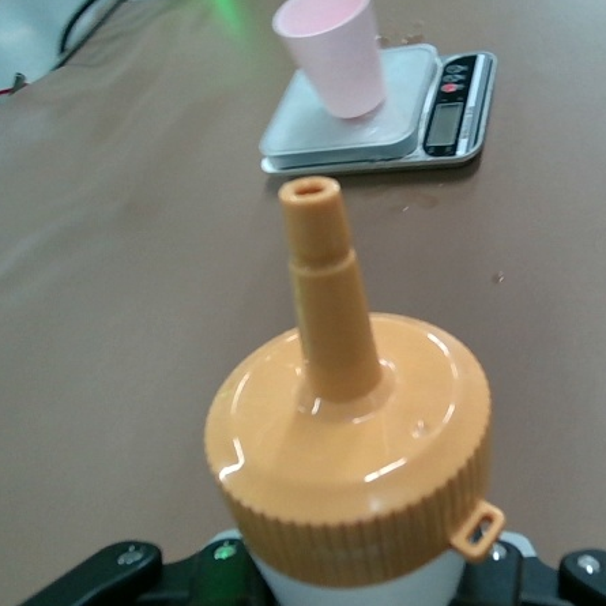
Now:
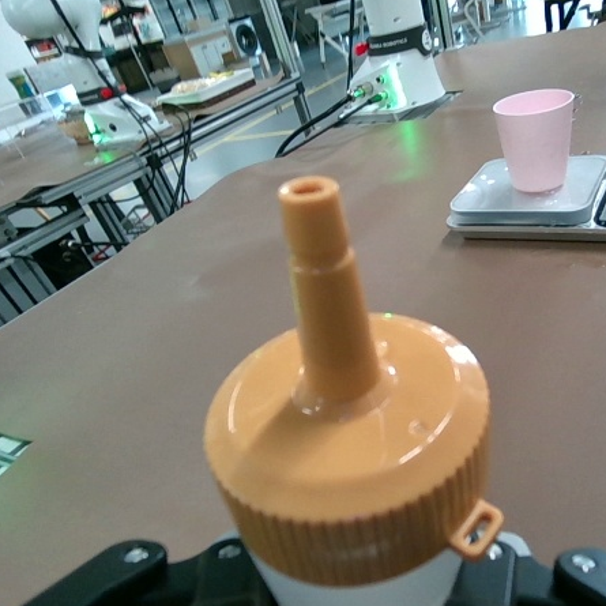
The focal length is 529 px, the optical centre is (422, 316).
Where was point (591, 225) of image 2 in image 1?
[419, 155]
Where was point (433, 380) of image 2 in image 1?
moved
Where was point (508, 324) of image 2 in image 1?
hidden
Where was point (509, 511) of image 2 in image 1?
hidden
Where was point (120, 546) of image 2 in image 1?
on the gripper
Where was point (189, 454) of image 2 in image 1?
[31, 528]
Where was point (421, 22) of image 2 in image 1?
out of view
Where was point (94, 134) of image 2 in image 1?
out of view
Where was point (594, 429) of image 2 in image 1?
hidden
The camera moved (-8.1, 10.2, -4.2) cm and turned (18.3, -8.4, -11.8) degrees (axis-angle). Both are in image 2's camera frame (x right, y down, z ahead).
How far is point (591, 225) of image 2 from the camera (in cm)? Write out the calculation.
In image 1: (419, 155)
Lens distortion: small
Without the rotation = (419, 155) rotated by (-18.3, 8.4, 11.8) degrees = (511, 337)
Disparity in y = 337 - 225 = 112 px
Pixels from centre = 337 - 316 = 21 px
Depth = (focal length * move down - pixels from centre * move ahead) / disparity = (529 * 10.2 - 21 * (-4.2)) / 112 = (5395.8 - (-88.2)) / 112 = 5484 / 112 = 49.0 cm
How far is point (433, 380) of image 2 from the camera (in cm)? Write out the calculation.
In image 1: it moved, so can't triangulate
Depth: about 9.6 cm
